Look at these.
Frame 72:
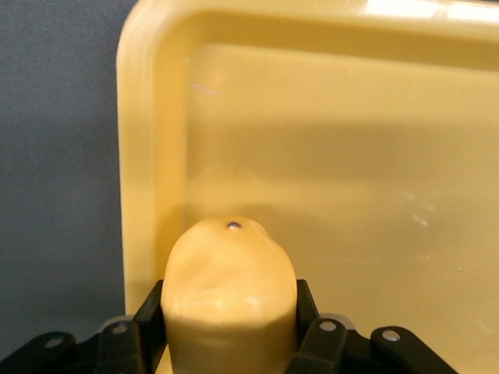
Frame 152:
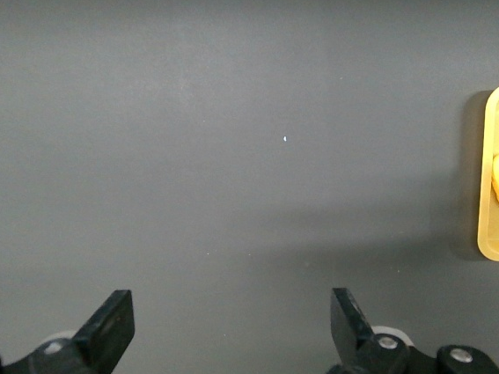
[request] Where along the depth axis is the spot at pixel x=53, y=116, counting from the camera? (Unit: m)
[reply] About 0.529 m
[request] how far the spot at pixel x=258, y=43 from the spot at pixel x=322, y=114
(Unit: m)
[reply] About 0.141 m
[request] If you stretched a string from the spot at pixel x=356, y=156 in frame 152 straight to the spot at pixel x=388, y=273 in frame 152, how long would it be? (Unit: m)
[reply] About 0.199 m
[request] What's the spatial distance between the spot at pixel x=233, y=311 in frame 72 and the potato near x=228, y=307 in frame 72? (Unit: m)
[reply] About 0.002 m
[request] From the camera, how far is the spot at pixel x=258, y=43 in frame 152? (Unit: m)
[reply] About 0.499 m
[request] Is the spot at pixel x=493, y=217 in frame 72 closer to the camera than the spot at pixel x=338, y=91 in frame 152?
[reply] Yes
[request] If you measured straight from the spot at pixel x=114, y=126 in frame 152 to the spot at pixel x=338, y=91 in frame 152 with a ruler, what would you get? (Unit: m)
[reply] About 0.347 m
